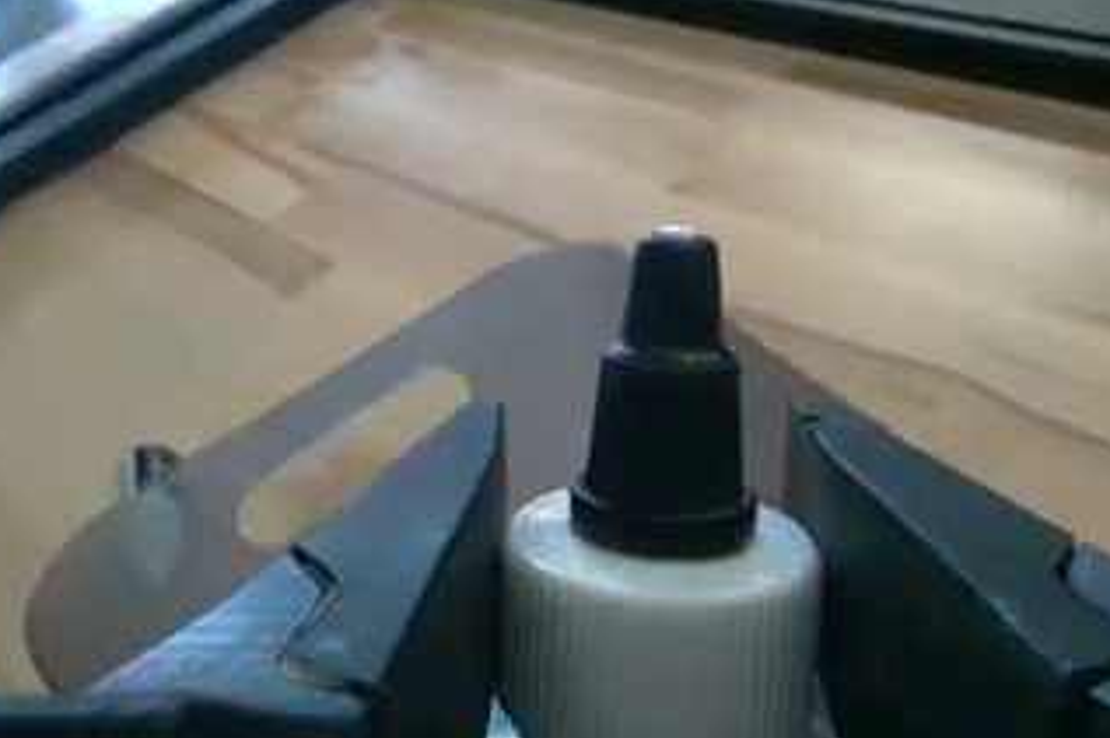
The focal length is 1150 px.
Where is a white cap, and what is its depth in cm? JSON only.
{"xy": [656, 690], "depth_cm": 8.4}
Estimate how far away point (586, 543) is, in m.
0.091
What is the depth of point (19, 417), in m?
0.399
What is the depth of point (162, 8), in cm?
64.6
